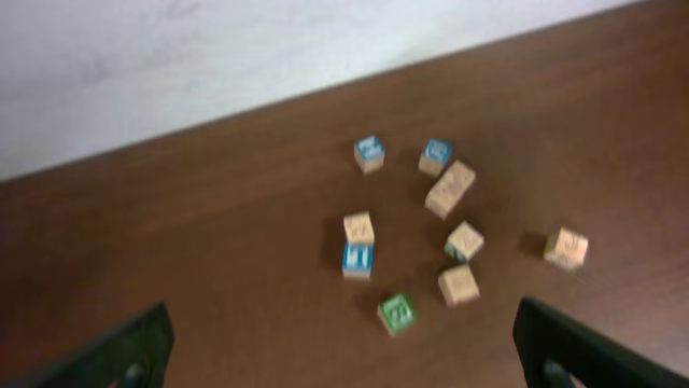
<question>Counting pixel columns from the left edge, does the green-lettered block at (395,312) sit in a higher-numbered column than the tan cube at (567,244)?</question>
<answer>No.</answer>
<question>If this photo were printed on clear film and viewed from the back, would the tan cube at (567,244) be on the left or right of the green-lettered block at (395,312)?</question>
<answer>Left.</answer>
